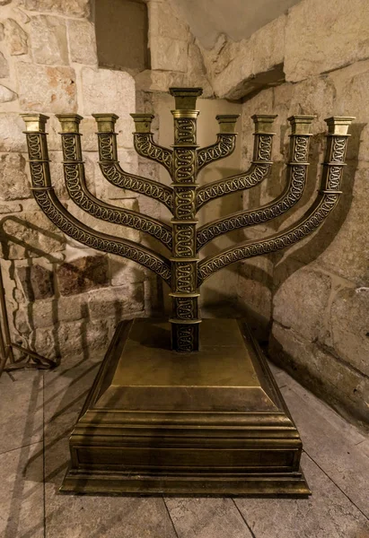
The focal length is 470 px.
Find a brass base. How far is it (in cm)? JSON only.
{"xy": [184, 418], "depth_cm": 199.3}
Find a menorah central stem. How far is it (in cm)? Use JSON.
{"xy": [184, 225], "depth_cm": 221.6}
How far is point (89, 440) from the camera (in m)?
1.983
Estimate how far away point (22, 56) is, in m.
2.633
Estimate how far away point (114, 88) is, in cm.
287.1
